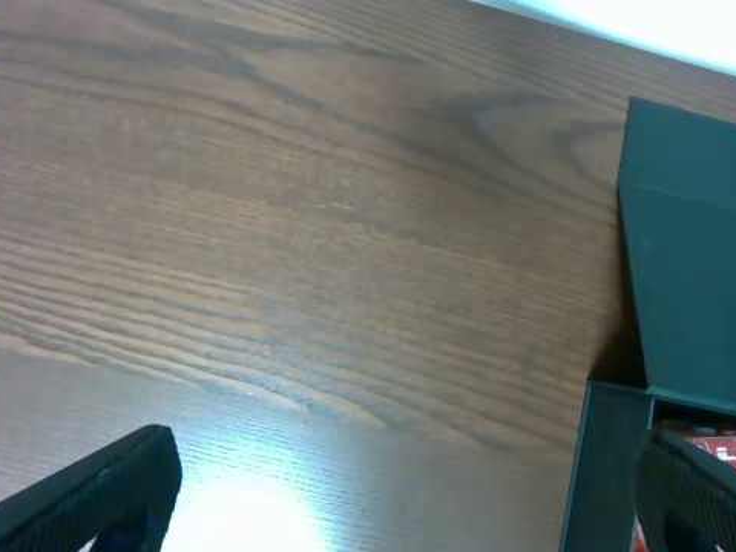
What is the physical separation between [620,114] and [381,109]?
20.4 centimetres

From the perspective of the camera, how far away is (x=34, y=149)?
38.6 cm

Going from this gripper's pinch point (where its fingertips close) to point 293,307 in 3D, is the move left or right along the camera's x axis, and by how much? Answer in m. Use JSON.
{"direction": "left", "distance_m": 0.061}

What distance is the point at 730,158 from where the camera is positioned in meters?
0.41

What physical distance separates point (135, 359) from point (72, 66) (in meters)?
0.23

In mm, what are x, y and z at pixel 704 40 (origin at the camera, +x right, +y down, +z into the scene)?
(289, -202, 405)

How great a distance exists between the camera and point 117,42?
39.8 centimetres

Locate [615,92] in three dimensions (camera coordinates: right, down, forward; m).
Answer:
(0.212, -0.157, 0.410)

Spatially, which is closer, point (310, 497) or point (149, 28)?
point (310, 497)

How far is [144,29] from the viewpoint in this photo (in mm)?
400

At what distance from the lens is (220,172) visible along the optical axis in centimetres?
38.9

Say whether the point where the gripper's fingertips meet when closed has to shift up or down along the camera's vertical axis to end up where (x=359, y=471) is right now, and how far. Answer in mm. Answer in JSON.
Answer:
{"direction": "down", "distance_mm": 110}

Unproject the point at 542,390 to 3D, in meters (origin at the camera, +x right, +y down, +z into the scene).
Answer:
(0.136, 0.089, 0.379)

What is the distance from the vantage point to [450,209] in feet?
1.29

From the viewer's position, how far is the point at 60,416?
0.36 metres

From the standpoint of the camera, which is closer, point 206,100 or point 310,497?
point 310,497

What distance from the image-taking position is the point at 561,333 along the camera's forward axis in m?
0.38

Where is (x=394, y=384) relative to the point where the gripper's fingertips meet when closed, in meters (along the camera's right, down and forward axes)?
(0.015, 0.048, 0.281)

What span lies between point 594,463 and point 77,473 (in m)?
0.36

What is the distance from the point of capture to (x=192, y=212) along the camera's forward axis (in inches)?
15.14

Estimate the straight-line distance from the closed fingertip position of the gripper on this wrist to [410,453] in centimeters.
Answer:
29.4

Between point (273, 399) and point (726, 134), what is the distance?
1.434ft

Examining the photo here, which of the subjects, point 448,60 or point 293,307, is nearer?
point 293,307

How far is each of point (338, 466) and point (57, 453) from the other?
197 mm

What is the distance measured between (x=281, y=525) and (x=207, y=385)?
114 millimetres
